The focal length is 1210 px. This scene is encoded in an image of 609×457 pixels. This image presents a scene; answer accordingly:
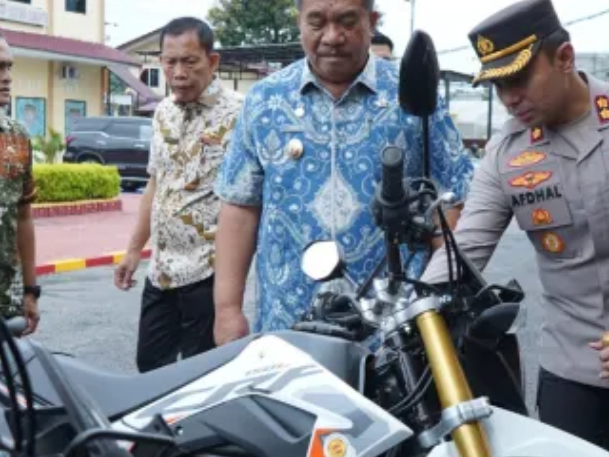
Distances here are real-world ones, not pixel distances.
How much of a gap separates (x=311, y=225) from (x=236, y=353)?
1.05m

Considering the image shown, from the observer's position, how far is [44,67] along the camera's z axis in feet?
105

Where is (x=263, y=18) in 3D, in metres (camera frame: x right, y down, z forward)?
(-1.38, -7.20, 42.07)

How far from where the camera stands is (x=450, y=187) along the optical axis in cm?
348

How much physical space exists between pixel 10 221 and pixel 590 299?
195cm

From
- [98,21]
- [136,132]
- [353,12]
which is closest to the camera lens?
[353,12]

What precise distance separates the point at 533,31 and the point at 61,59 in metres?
30.6

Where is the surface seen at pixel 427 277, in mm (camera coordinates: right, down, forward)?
(250, 99, 2455)

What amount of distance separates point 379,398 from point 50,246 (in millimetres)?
12078

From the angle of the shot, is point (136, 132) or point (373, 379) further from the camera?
point (136, 132)

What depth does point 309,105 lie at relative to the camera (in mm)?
3369

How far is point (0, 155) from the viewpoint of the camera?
3.92 metres

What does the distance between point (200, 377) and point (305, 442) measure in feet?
0.82

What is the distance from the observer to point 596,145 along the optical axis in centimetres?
281

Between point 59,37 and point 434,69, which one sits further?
point 59,37

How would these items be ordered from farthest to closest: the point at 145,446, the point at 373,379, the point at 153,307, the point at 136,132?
the point at 136,132, the point at 153,307, the point at 373,379, the point at 145,446

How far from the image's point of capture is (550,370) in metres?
3.02

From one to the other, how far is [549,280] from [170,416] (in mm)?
1134

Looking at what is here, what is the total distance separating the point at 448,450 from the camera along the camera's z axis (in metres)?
2.18

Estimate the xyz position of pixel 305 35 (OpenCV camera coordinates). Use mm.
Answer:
(4, -505, 3204)

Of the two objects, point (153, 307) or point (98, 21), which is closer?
point (153, 307)

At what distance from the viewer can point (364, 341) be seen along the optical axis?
2.46 m

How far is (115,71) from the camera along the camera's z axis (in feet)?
114
